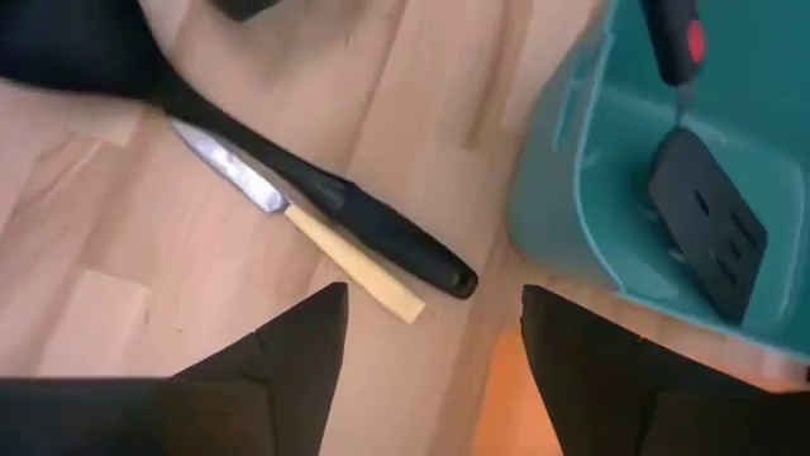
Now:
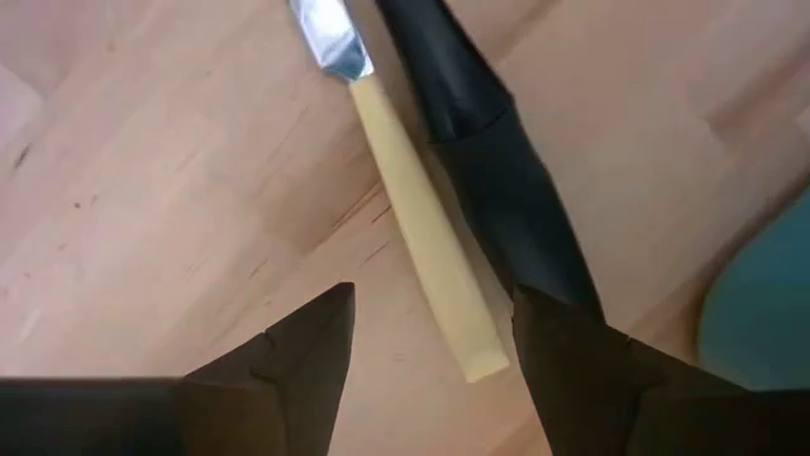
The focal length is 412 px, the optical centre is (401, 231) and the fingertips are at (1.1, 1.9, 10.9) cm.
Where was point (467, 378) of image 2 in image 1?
[407, 321]
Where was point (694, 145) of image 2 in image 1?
[457, 161]
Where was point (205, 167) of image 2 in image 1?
[236, 280]
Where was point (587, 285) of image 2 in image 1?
[448, 252]
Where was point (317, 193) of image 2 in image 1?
[293, 268]
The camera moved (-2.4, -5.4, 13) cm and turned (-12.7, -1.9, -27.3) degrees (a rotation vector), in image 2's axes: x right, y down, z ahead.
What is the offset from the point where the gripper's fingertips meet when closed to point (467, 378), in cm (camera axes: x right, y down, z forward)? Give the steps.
Same point in image 1: (407, 321)
Lens distortion: small
With the camera's turn undone = (407, 321) rotated by (12.7, 1.9, 27.3) degrees = (400, 228)
Shift in y = 228 - 378 = -150 px
Pixels from centre = 228 - 231 = -3 px
Depth = (focal length × move down - pixels from centre × move ahead) / shift = (412 × (-5.4) - (-3) × 13) / (-150) = (-2224.8 - (-39)) / (-150) = -2185.8 / (-150) = 14.6 cm
Right of the camera = (x - centre x) × depth / focal length = (467 - 401) × 14.6 / 412 = 2.3 cm
Down from the camera = (y - centre y) × depth / focal length = (378 - 231) × 14.6 / 412 = 5.2 cm
From the fingertips = (right, down, depth) - fingertips = (2.3, 5.2, 14.6) - (1.1, 1.9, 10.9) = (1.2, 3.3, 3.7) cm
Between the fingers? no
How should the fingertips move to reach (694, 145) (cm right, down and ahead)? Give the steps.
Same point in image 1: (457, 161)
Lens distortion: small
With the camera's turn undone = (457, 161) rotated by (12.7, 1.9, 27.3) degrees = (524, 105)
Shift in x = 524 - 694 = -170 px
Pixels from centre = 524 - 401 = 123 px
Depth = (focal length × move right - pixels from centre × move ahead) / shift = (412 × (-2.4) - 123 × 13) / (-170) = (-988.8 - 1599) / (-170) = -2587.8 / (-170) = 15.2 cm
Right of the camera ≈ 11.0 cm
Down from the camera ≈ -3.2 cm
From the fingertips = (right, down, depth) - fingertips = (11.0, -3.2, 15.2) - (1.1, 1.9, 10.9) = (9.9, -5.1, 4.3) cm
Between the fingers? no
